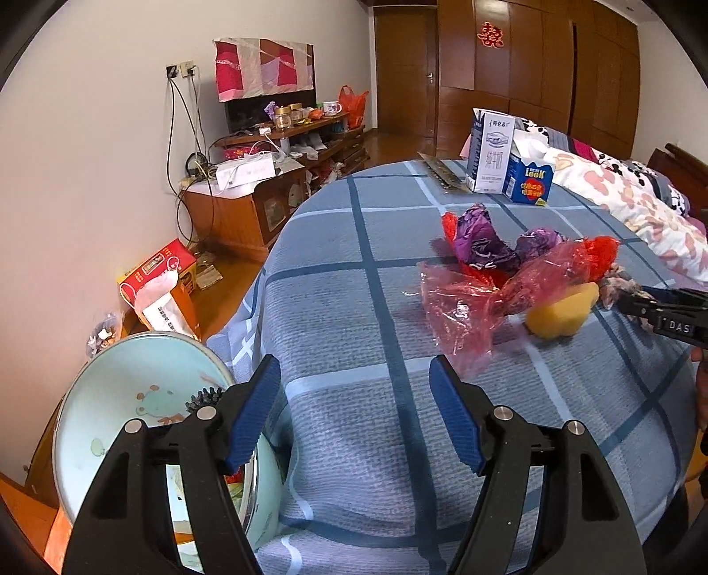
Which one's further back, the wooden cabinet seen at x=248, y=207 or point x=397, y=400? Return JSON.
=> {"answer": "wooden cabinet seen at x=248, y=207"}
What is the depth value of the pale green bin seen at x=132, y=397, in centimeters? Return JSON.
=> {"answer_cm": 21.1}
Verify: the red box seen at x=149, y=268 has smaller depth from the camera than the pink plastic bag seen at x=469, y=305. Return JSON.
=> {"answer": false}
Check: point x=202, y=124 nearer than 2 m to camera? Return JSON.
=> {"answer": true}
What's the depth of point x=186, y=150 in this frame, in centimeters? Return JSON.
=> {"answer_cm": 104.8}
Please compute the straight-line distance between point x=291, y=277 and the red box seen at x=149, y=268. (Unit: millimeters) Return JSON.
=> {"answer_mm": 1028}
